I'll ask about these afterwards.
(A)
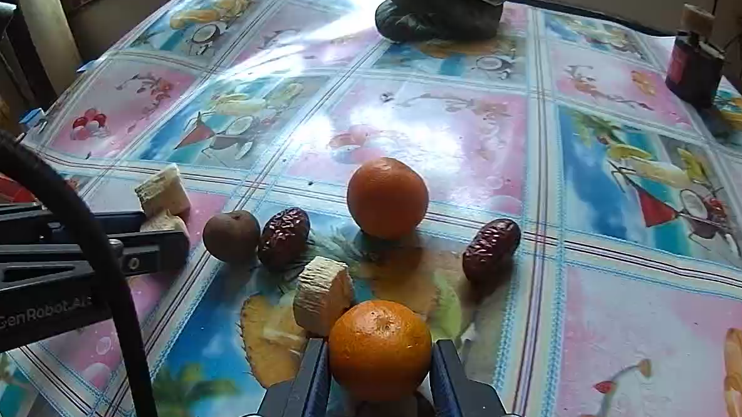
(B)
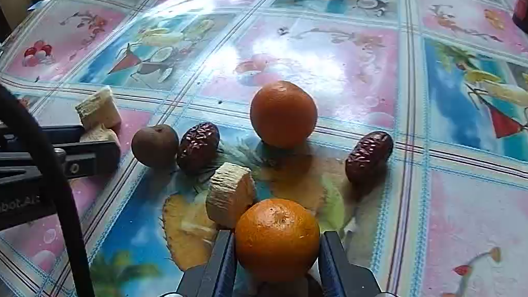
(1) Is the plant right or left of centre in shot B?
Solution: left
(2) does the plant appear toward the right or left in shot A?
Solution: left
